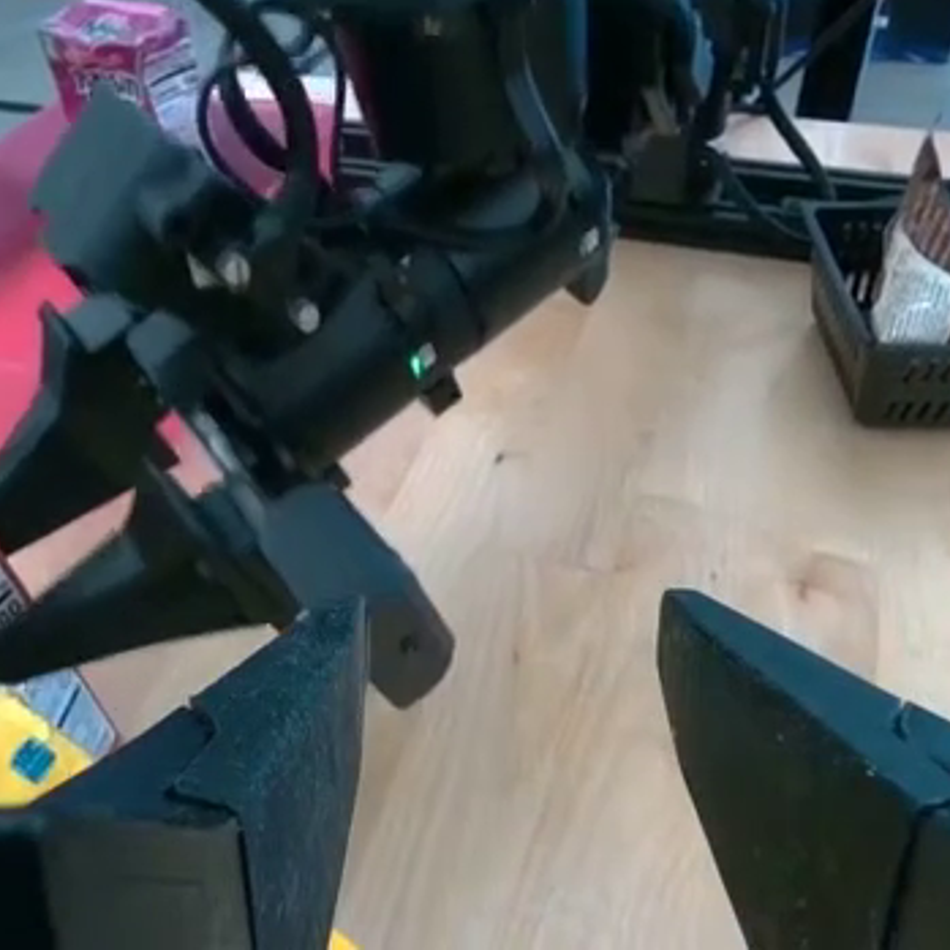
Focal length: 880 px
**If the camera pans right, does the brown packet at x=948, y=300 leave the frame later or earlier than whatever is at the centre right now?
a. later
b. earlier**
a

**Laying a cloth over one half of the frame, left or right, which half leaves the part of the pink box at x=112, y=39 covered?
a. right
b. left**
b

